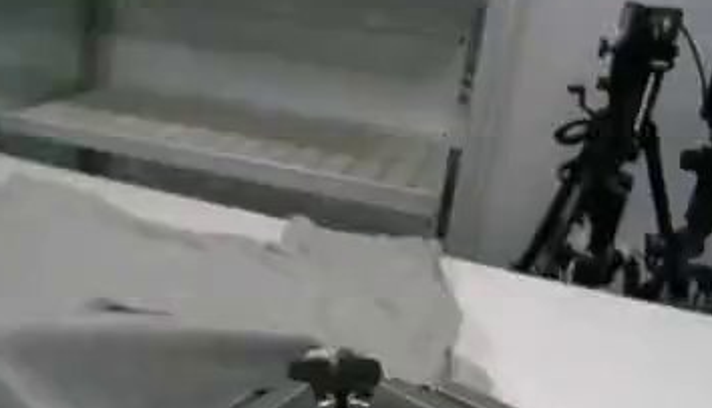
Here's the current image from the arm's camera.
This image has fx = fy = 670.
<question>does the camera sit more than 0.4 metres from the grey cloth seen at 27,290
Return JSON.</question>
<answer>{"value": true}</answer>
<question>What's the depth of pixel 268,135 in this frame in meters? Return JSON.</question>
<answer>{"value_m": 1.339}</answer>
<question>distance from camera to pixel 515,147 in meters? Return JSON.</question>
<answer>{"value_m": 1.544}</answer>
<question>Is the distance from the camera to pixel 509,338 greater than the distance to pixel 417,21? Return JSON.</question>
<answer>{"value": false}</answer>
